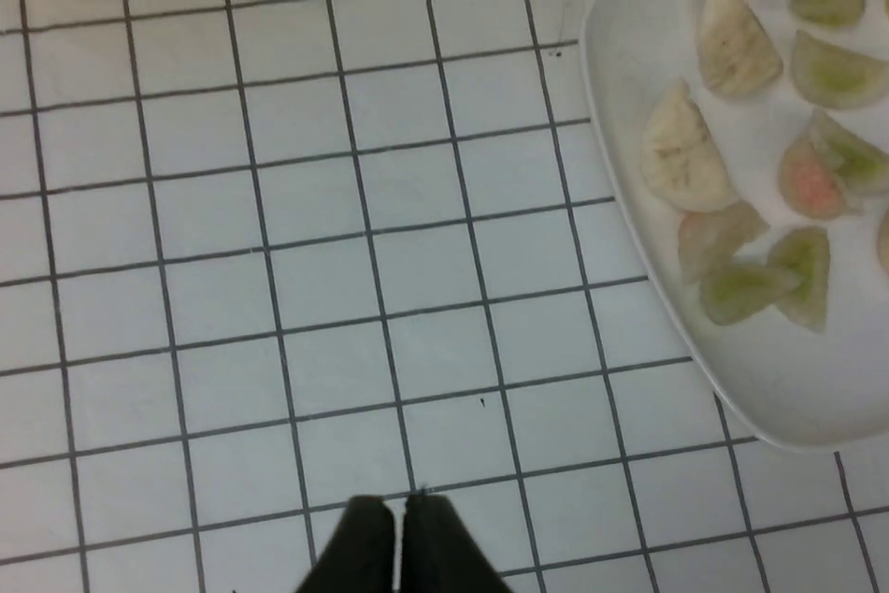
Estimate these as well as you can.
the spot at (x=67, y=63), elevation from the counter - 0.0 cm.
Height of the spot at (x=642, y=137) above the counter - 1.8 cm.
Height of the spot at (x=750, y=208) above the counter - 1.9 cm.
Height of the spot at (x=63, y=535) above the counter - 0.0 cm.
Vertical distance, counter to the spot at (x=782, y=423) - 1.6 cm.
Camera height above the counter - 37.1 cm.
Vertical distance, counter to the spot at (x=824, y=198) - 2.3 cm.
